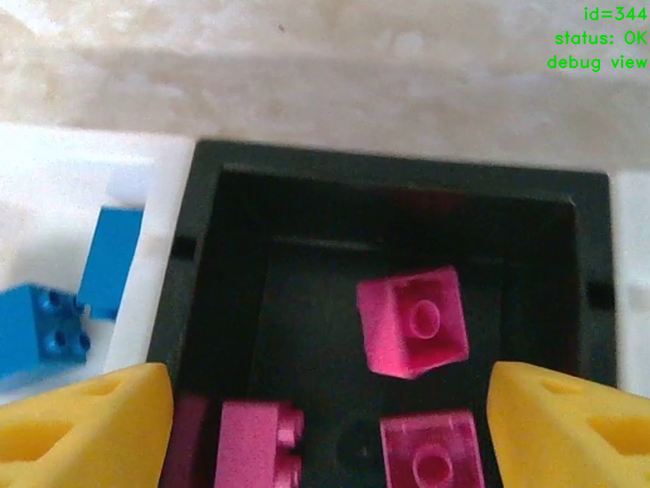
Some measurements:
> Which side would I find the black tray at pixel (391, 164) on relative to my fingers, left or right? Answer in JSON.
{"answer": "right"}
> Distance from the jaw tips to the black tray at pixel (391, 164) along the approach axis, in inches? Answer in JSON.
{"answer_in": 2.6}
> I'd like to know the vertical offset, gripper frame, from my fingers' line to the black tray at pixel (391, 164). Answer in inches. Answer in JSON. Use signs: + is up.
{"up_in": 0.8}
